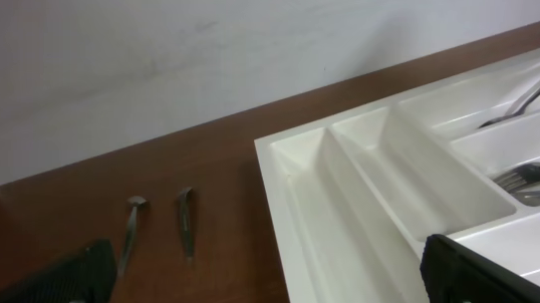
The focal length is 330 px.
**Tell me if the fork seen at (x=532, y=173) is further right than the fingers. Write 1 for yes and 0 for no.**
1

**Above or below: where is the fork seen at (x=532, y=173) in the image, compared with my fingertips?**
above

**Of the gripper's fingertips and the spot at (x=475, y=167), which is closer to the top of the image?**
the spot at (x=475, y=167)

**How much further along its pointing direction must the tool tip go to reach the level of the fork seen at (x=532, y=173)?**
approx. 18.3 cm

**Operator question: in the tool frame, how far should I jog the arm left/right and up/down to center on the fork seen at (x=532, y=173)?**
right 24.1 cm and down 8.6 cm

